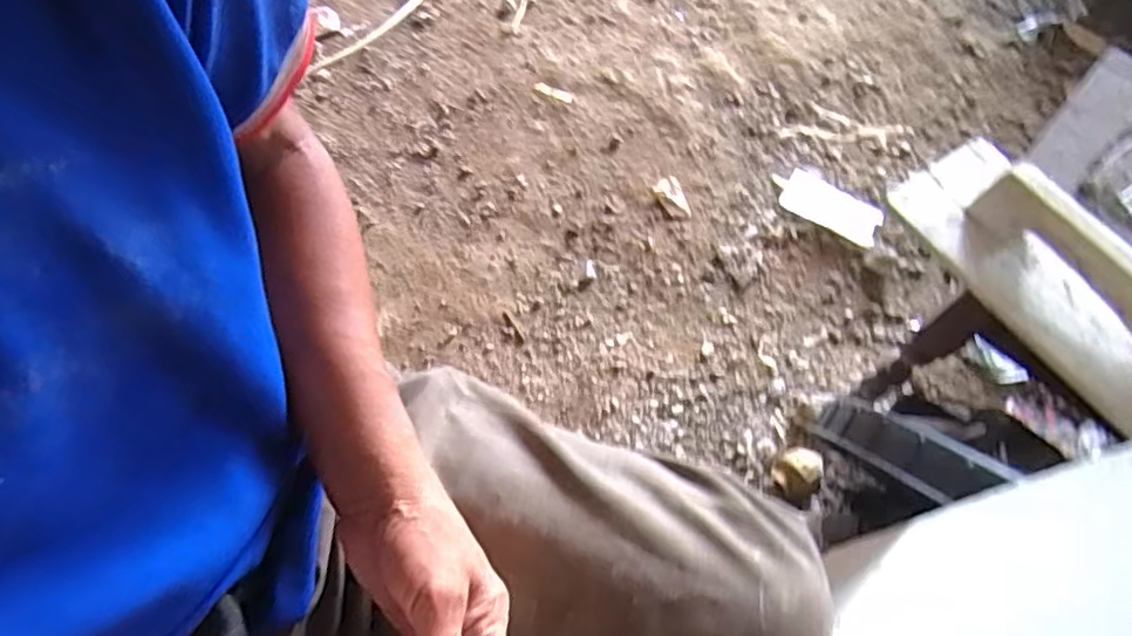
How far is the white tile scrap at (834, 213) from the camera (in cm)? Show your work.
Edges: (772, 177), (877, 229)
True size ≈ 17.7 cm
Apparent size = √((877 - 772)² + (229 - 177)²) = 117 px
Focal length ≈ 690 px
Distance from the camera = focal length · true size / apparent size = 690 · 17.7 / 117 = 104.4 cm
